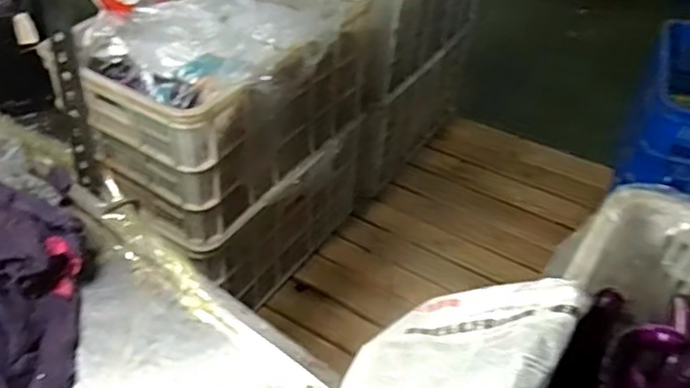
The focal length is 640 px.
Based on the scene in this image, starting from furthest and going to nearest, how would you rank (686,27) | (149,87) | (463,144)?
1. (463,144)
2. (686,27)
3. (149,87)

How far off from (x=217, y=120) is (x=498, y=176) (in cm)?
110.3

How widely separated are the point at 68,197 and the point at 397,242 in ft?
3.572

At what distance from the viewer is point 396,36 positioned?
1496mm

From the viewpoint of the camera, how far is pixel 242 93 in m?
1.071

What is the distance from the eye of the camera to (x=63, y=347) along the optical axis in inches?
23.99

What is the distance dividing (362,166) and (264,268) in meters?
0.401

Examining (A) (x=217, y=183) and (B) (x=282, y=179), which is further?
(B) (x=282, y=179)

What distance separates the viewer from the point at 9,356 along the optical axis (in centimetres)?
57.6

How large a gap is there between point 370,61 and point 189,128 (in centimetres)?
57.1

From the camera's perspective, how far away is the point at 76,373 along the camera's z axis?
59.6 centimetres

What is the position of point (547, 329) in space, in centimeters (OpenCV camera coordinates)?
(16.4, 11.1, 55.6)

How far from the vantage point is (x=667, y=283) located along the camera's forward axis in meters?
0.757

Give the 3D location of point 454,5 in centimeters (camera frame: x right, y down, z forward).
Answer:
(29.1, -51.1, 177.6)

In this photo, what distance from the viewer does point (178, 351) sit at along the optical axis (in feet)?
2.081

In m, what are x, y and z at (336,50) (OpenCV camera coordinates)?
(-0.021, -0.292, 1.309)

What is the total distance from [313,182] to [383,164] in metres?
0.337

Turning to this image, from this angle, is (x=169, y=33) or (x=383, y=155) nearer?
(x=169, y=33)

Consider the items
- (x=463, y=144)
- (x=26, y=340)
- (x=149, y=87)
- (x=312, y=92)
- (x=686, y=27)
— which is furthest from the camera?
(x=463, y=144)

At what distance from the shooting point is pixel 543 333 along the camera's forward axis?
552 mm

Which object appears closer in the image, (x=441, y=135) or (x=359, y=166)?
(x=359, y=166)

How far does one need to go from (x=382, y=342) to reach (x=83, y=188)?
413 mm

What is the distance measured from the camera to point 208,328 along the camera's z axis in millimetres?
652
